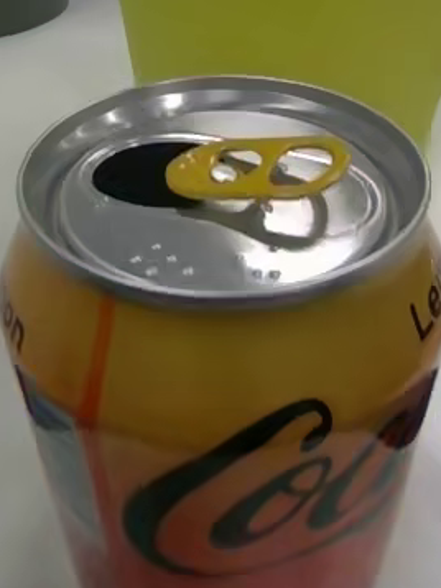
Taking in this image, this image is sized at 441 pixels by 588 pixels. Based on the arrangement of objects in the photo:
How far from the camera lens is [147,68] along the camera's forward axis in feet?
1.025

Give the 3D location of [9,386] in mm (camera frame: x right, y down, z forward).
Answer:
(-73, 32, 229)

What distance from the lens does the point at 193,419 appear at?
0.293ft

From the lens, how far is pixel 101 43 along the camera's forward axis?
451 millimetres

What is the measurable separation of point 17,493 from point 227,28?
19.3 cm

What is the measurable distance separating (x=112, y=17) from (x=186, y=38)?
0.247 m

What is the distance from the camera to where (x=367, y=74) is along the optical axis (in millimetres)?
270

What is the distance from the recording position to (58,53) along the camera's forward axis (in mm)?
441

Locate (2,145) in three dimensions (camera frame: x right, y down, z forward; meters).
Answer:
(-0.121, -0.083, 0.352)

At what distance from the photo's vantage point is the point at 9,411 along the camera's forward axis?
0.724 feet

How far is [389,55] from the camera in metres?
0.264

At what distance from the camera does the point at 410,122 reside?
0.303 m

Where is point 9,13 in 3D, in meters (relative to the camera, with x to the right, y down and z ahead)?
(-0.157, -0.207, 0.454)

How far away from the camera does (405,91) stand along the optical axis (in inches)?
11.15
